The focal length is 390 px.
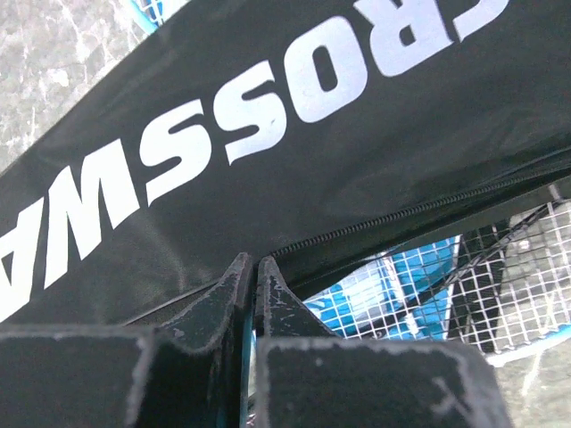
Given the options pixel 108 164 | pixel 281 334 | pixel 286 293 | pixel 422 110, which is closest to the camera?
pixel 281 334

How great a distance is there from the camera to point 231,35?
0.785 ft

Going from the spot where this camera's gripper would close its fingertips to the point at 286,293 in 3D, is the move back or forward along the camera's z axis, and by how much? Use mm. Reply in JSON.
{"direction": "back", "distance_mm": 48}

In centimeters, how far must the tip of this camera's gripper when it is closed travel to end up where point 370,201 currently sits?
9.5

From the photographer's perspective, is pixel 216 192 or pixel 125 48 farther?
pixel 125 48

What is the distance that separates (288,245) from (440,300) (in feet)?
0.425

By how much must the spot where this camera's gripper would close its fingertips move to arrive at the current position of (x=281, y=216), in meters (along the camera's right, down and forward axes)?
(0.008, -0.017, 0.081)

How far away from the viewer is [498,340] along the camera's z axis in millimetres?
292

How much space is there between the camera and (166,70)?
0.819 ft

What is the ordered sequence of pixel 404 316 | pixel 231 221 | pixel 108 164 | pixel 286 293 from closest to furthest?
pixel 286 293 < pixel 231 221 < pixel 108 164 < pixel 404 316

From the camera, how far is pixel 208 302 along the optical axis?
0.307ft

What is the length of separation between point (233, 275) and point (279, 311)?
0.030m

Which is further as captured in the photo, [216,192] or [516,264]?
[516,264]

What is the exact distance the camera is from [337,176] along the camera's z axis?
0.731ft

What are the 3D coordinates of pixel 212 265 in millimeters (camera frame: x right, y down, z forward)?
(-46, 32, 240)

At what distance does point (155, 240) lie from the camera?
0.814ft

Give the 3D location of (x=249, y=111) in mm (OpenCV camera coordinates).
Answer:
(-22, -63, 236)

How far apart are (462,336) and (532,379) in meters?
0.065

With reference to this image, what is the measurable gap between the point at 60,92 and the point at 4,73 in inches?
1.87

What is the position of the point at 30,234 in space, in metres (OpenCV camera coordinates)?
(-0.186, 0.015, 0.273)

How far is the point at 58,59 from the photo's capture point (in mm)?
283

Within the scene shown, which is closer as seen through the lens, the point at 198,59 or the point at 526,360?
the point at 198,59

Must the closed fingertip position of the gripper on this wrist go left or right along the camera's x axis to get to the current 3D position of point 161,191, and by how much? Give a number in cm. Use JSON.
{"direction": "left", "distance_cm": 7.0}

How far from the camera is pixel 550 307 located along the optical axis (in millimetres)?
285

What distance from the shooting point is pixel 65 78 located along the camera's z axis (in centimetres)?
28.5

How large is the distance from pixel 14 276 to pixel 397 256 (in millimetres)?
278

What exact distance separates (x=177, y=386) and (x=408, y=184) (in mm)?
195
